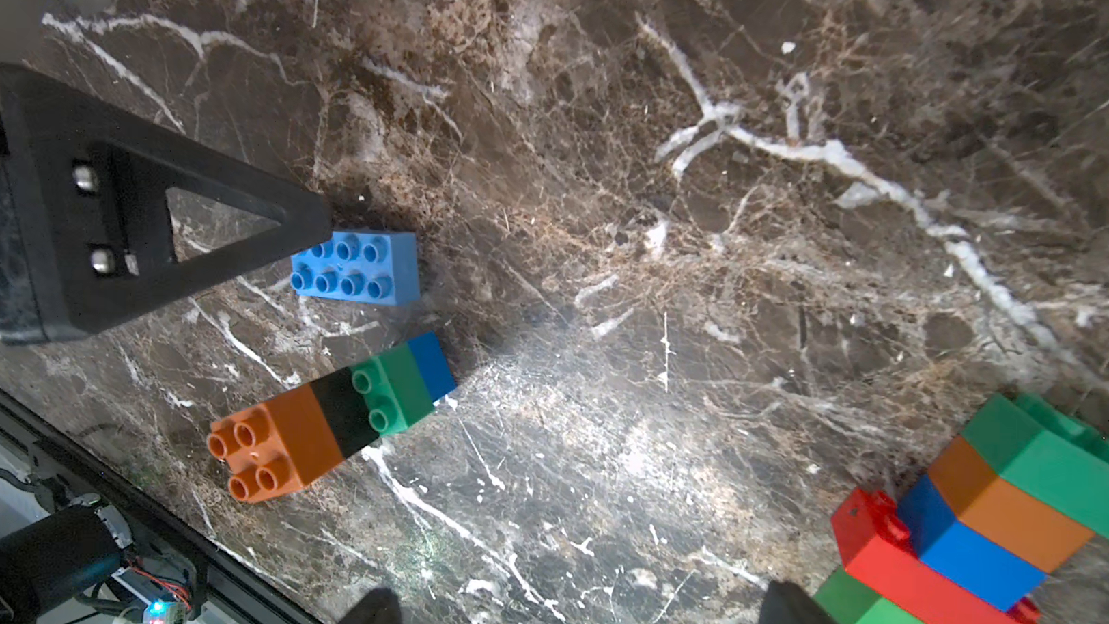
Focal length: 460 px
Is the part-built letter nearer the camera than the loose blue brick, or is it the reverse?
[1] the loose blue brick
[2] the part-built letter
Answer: 2
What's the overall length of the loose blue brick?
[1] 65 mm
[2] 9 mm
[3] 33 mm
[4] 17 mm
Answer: 1
